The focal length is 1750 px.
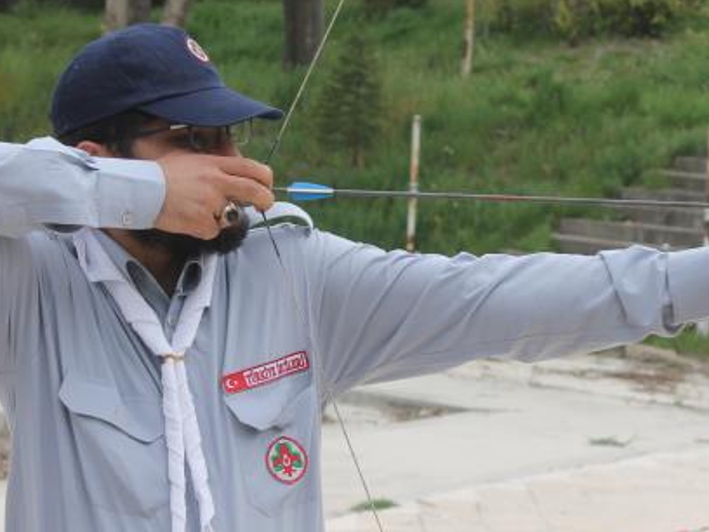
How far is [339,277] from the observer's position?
2.35m

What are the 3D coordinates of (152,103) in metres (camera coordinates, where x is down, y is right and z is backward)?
(-0.21, -0.26, -2.23)

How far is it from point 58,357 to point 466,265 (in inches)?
21.8

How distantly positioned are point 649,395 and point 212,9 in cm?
1247

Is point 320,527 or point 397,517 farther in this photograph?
point 397,517

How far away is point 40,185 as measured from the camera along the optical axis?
2078 millimetres

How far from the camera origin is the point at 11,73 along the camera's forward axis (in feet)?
64.1

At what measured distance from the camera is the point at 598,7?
1976 centimetres

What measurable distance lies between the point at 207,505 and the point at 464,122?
15060 mm

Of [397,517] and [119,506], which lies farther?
[397,517]

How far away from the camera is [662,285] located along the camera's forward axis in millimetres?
2226

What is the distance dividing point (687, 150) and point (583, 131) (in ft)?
4.76

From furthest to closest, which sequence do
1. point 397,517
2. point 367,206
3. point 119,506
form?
point 367,206 → point 397,517 → point 119,506

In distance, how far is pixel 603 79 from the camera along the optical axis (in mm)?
18023

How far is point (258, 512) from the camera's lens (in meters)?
2.14

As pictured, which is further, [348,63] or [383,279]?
[348,63]

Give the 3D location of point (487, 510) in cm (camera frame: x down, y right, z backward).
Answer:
(98, 53, -696)

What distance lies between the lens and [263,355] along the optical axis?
221 cm

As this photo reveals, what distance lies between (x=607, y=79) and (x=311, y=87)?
3.65 m

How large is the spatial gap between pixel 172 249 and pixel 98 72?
252 millimetres

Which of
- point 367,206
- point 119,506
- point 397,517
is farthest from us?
point 367,206

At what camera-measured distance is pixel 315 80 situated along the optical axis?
16117 mm

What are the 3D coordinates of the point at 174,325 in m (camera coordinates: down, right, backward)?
(0.08, -0.23, -2.21)
